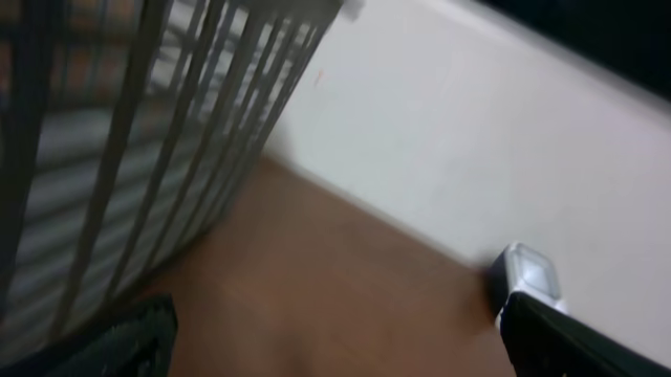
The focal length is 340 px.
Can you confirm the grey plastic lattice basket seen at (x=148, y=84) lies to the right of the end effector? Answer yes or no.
No
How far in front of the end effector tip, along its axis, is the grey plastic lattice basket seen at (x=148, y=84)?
6.4 centimetres
